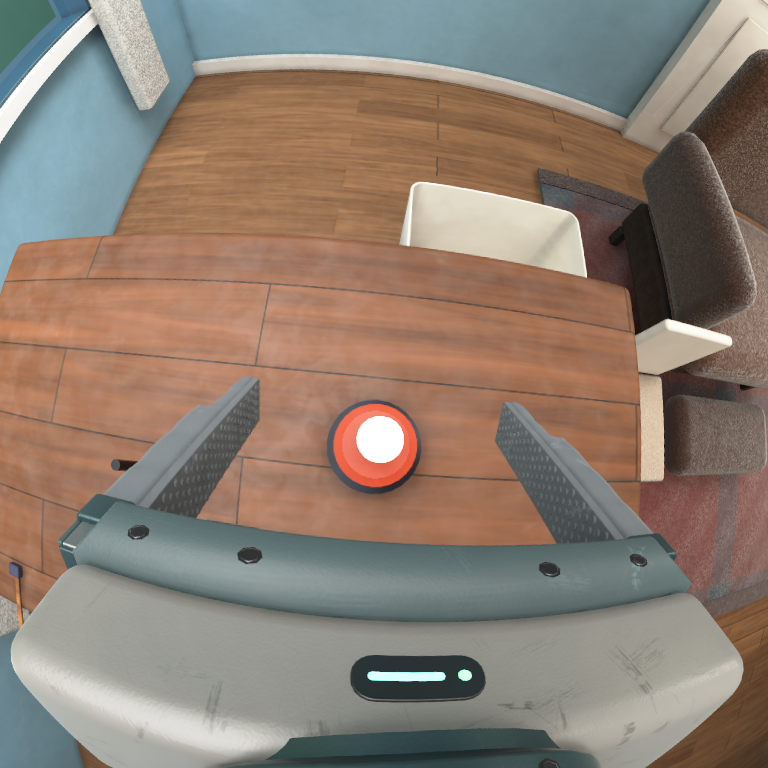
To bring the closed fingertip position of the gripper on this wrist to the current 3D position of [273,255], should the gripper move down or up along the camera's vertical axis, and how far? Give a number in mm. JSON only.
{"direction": "up", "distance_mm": 200}

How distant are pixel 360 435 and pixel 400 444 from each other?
0.126 feet

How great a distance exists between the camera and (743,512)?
1.36 meters

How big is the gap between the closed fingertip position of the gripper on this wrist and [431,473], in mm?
308

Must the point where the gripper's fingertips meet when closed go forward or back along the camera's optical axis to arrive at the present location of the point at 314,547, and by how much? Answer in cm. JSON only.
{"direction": "back", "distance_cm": 13.6}

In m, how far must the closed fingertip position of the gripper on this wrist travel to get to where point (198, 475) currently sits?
0.11

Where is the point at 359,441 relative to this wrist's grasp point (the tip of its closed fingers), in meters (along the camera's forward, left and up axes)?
(0.161, 0.021, -0.039)

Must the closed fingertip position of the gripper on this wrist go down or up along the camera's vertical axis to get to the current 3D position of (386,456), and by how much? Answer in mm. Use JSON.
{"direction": "down", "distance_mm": 53}

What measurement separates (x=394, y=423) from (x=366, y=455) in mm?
40

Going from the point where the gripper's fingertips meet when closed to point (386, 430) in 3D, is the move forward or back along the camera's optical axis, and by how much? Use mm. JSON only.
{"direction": "forward", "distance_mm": 165}

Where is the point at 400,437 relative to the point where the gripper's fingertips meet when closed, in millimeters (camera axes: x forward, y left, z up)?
(165, -17, -36)

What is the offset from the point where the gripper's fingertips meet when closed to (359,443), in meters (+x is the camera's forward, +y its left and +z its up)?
(0.160, 0.021, -0.041)

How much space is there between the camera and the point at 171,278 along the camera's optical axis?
52.4 cm

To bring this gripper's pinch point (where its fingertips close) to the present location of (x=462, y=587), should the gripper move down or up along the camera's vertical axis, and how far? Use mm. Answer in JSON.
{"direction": "down", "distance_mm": 22}

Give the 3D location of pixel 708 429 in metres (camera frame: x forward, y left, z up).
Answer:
(1.199, -1.278, -0.179)

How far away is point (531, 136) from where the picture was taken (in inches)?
68.41

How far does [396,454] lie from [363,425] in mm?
41

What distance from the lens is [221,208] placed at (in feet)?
4.92

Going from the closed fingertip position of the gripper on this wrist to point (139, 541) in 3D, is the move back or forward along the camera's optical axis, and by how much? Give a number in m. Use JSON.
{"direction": "back", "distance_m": 0.145}

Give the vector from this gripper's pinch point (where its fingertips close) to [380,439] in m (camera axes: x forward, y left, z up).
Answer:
(0.163, 0.002, -0.038)
